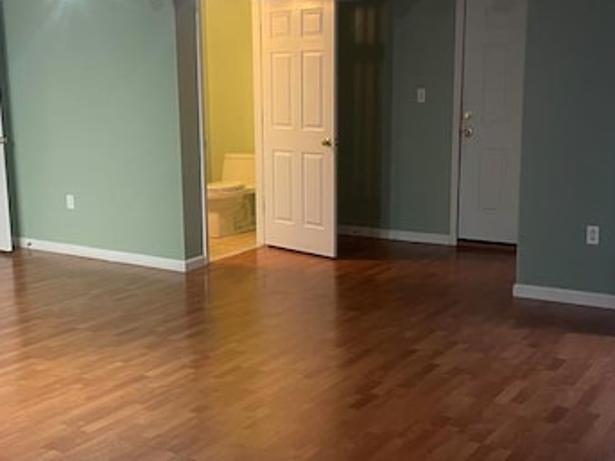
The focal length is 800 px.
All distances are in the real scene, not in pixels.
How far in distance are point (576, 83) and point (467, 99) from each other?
1.89 m

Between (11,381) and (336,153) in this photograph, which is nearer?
(11,381)

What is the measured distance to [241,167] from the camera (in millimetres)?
7934

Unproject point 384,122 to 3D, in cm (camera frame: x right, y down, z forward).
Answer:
(68, -95, 710)

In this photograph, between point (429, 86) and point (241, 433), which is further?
point (429, 86)

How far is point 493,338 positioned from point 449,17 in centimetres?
320

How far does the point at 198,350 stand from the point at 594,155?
2.64m

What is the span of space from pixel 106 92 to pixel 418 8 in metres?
2.66

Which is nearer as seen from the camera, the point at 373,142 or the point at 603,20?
the point at 603,20

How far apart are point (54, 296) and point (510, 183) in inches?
147

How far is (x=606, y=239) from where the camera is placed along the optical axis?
16.2ft

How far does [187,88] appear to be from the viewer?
5864 mm

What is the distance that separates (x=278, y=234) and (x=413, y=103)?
1611 mm

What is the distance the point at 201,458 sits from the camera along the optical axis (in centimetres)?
310

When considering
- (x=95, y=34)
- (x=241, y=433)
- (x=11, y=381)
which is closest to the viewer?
(x=241, y=433)

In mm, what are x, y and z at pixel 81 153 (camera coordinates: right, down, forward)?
(-1816, -619, 6436)

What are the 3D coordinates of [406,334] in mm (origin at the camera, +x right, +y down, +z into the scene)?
(562, 594, 4572)

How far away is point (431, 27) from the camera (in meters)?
6.73

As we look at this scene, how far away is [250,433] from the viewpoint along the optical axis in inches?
130

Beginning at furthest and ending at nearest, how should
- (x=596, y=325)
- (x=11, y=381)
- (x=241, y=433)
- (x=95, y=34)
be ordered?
(x=95, y=34)
(x=596, y=325)
(x=11, y=381)
(x=241, y=433)

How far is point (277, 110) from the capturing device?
263 inches

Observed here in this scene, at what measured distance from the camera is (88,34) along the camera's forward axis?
6197mm

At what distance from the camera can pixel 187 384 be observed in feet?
12.6
